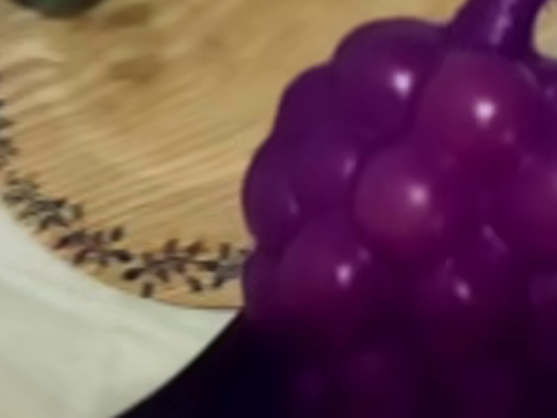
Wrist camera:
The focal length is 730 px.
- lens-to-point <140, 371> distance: 0.34 meters
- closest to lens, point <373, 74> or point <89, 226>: Point <373, 74>
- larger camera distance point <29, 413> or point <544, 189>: Point <29, 413>
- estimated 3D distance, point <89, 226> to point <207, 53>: 0.10 meters
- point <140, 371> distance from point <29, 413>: 0.08 meters
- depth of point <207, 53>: 0.33 meters
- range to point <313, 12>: 0.31 meters
